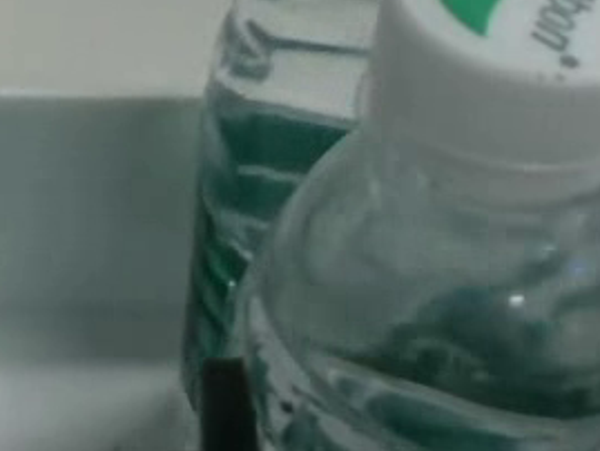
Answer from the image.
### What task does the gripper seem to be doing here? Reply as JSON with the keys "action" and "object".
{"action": "reaching for or grasping", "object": "bottle"}

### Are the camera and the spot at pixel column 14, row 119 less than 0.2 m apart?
No

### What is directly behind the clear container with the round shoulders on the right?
another clear plastic bottle

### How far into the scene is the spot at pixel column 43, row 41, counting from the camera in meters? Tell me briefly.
It's 0.441 m away.

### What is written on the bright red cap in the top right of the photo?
The cap there is white rather than red, and only part of its lettering can be seen.

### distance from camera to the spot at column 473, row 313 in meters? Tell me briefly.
0.157 m from the camera.

